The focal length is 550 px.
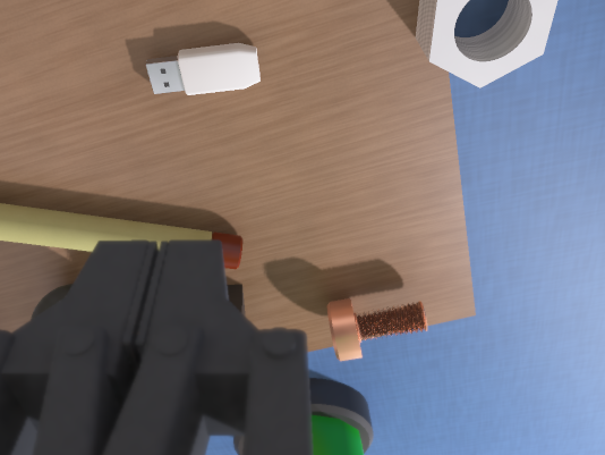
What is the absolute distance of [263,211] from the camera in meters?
0.249

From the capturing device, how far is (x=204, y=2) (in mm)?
185

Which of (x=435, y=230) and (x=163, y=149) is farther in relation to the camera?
(x=435, y=230)

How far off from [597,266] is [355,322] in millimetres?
131

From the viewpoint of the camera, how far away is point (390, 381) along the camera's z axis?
0.348 metres

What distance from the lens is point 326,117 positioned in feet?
0.718

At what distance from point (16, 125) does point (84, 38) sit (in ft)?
0.160

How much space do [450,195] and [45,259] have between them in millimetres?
192

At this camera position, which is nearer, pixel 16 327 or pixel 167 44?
pixel 167 44

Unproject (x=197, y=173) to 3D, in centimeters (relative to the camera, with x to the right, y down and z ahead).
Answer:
(-4.5, -2.3, 23.2)

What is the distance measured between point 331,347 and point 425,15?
0.198 m

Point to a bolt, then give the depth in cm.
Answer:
(367, 326), 27.9 cm

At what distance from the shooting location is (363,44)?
0.656ft

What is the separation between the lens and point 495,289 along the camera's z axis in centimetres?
29.7

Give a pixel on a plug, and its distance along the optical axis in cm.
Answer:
(205, 69), 19.4 cm

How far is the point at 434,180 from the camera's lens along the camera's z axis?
0.244 m

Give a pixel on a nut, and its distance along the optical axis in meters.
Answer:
[511, 30], 0.189 meters

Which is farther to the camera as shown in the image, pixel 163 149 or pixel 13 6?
pixel 163 149

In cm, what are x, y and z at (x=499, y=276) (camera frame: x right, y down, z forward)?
(10.2, 2.5, 29.0)

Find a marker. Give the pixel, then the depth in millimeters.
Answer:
(60, 227), 229 millimeters

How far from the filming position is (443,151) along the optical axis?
0.234 meters
